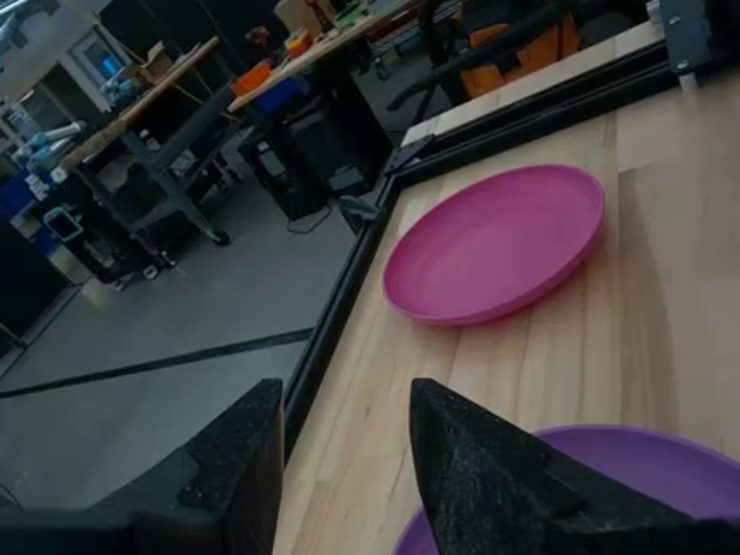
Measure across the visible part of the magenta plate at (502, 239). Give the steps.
Real span ≈ 19.2 cm
Edges: (389, 300), (604, 192)
Span in pixels = √((604 − 389)² + (300 − 192)²) = 241 px
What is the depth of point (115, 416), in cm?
284.6
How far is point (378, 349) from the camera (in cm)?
49.8
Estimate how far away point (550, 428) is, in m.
0.307
